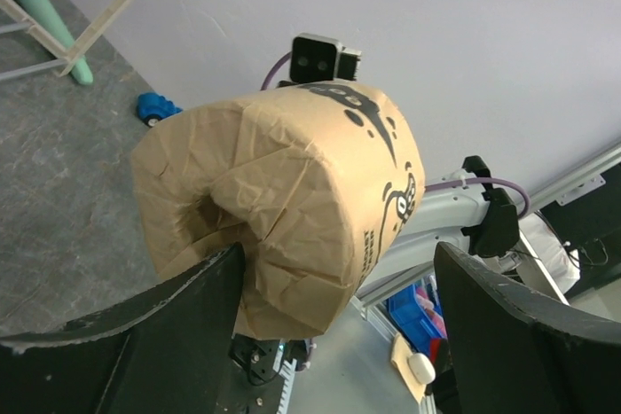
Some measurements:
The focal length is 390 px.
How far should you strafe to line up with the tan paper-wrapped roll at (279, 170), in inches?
Left by 0.8 inches

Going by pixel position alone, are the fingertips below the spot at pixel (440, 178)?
Yes

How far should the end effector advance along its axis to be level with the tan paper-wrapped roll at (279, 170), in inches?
0.3 inches

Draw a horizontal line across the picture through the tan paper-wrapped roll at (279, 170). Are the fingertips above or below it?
Below

